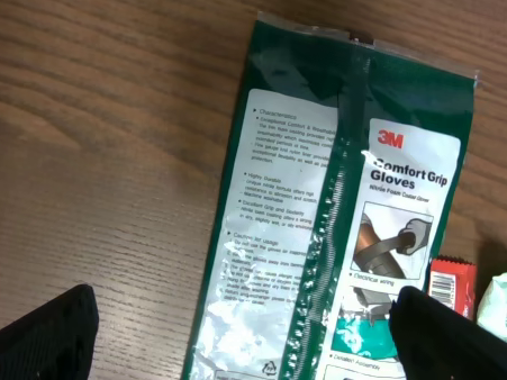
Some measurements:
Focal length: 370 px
40 mm forward along the gripper axis — would that still leave it short of the red snack packet near column 453, row 274? True or false?
true

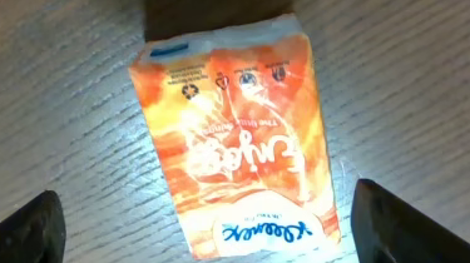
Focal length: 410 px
55 mm forward along the gripper axis — would that still leave it short of the small orange packet near column 222, row 80? True or false?
false

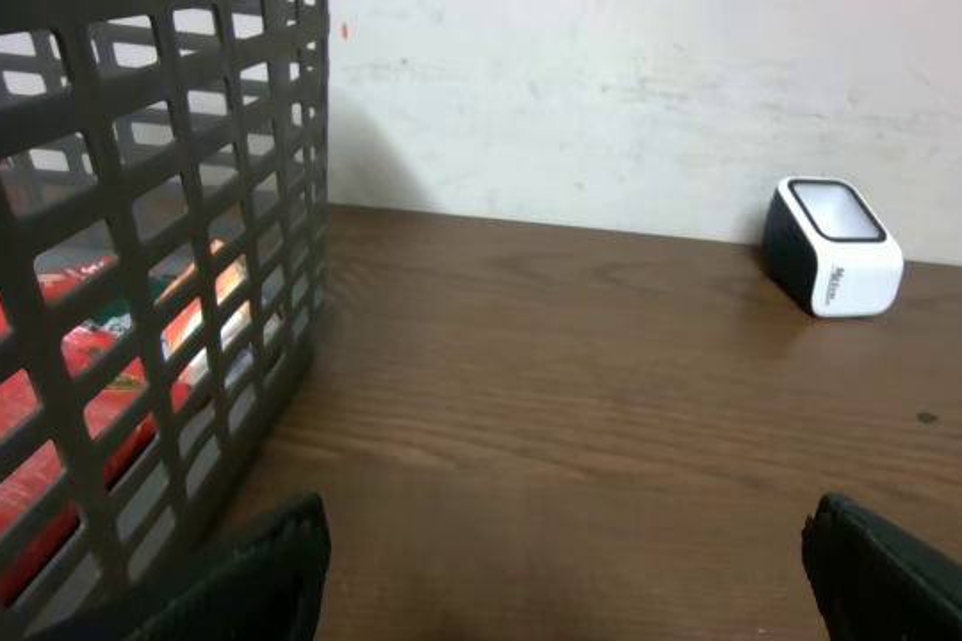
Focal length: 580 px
50 mm forward along the gripper axis — would that still leave it short of the basket near column 157, row 95? True or false?
true

